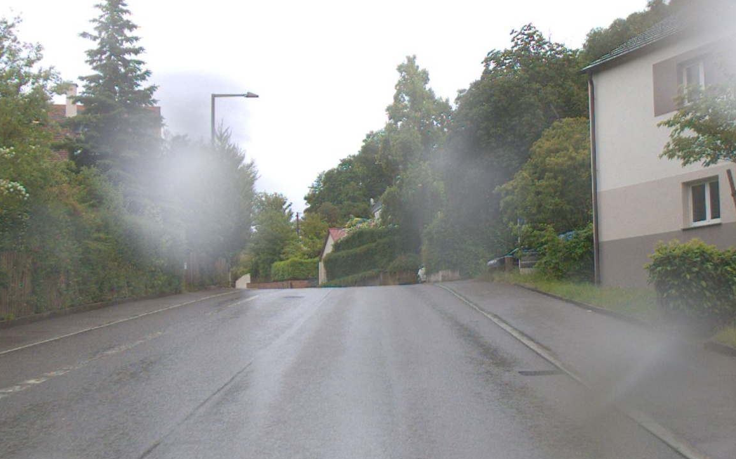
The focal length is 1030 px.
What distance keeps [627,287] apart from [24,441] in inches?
644

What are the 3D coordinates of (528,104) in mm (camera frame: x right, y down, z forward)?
(6384, -4735, 40454)

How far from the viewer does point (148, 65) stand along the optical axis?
33912 mm

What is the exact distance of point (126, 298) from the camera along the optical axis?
1094 inches

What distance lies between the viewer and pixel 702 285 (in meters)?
15.3

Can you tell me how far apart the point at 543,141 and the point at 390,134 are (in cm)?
3926

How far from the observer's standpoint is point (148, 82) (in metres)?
33.9

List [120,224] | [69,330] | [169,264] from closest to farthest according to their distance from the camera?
[69,330] < [120,224] < [169,264]

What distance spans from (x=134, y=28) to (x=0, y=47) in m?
8.68

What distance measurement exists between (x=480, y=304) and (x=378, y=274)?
51038 mm

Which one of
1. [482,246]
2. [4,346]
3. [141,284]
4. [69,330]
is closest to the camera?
[4,346]

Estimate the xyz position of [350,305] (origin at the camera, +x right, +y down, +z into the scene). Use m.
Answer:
(-0.43, 1.85, 26.37)

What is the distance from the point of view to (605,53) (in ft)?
90.4

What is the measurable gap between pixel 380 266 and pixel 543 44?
36447 millimetres

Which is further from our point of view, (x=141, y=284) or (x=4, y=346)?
(x=141, y=284)

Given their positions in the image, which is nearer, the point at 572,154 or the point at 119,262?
the point at 119,262

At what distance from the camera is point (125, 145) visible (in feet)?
109

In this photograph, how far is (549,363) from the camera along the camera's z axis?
12888 millimetres

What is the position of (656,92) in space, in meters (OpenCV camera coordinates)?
(7.17, -3.24, 25.16)

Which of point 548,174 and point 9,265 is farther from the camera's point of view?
point 548,174

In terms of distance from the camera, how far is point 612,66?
26.7m

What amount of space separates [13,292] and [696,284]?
12.3 metres

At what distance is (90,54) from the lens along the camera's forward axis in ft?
109
